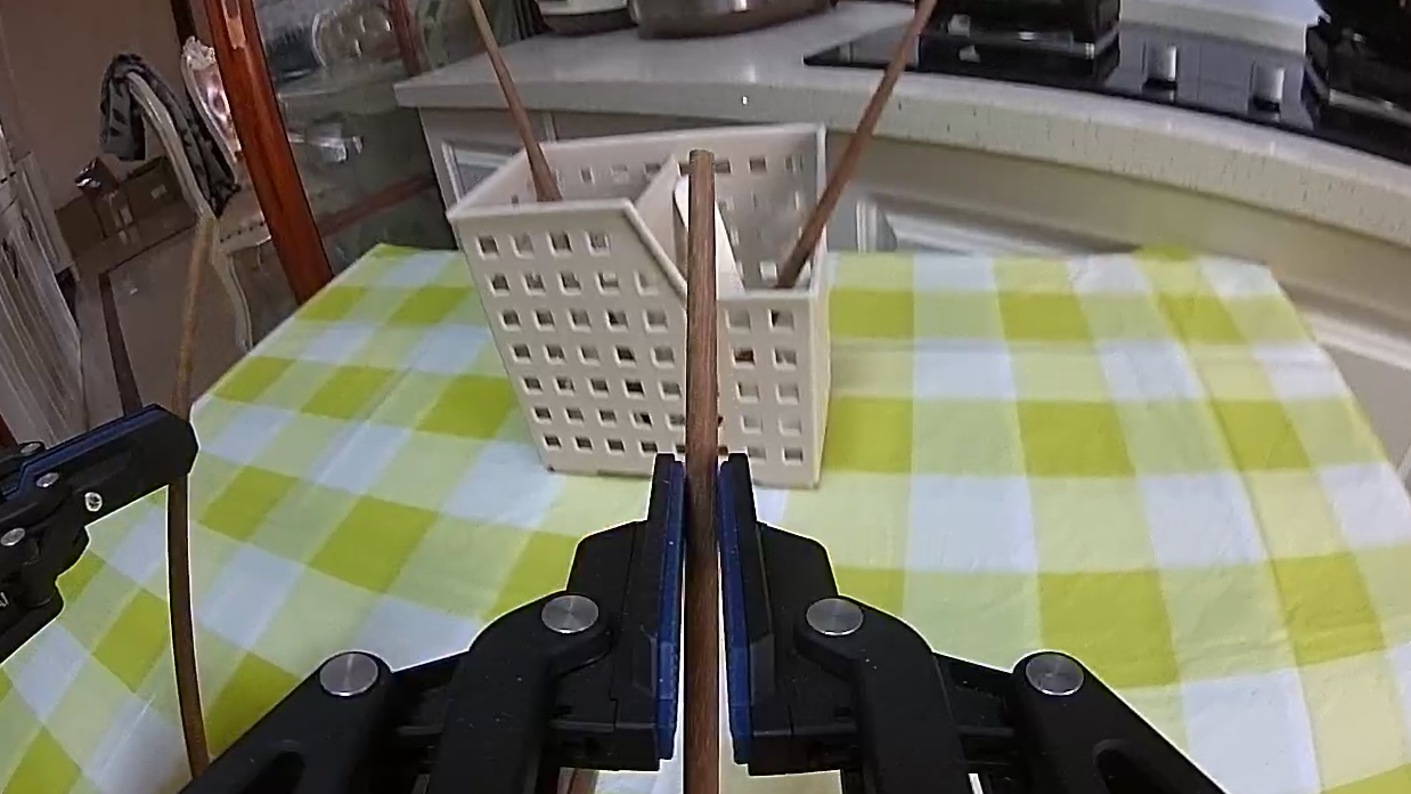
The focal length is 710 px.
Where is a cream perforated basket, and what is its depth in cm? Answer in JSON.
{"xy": [582, 291], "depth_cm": 28.2}
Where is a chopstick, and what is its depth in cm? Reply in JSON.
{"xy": [520, 116], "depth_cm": 33.2}
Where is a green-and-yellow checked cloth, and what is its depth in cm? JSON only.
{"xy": [1108, 461], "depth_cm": 29.5}
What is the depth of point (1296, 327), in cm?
34.4
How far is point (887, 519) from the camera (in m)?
0.29
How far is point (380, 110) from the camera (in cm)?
124.3
